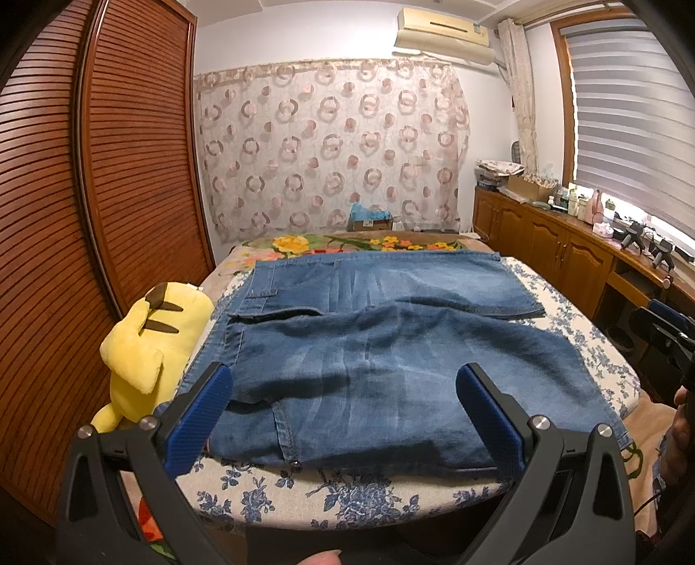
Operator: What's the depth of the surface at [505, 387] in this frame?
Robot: Along the camera's viewing axis, the surface at [505, 387] is 23.9 cm out.
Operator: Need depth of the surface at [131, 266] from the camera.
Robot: The surface at [131, 266] is at a depth of 65.3 cm.
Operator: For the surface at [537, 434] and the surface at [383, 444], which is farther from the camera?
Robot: Given the surface at [537, 434] and the surface at [383, 444], the farther one from the lens is the surface at [383, 444].
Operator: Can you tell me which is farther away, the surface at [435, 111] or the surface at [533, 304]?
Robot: Between the surface at [435, 111] and the surface at [533, 304], the one lying at greater depth is the surface at [435, 111].
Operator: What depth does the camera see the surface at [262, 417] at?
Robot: The range from the camera to the surface at [262, 417] is 22.9 cm.
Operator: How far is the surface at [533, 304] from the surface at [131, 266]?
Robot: A string stretched from the surface at [533, 304] to the surface at [131, 266] would measure 105.7 cm.
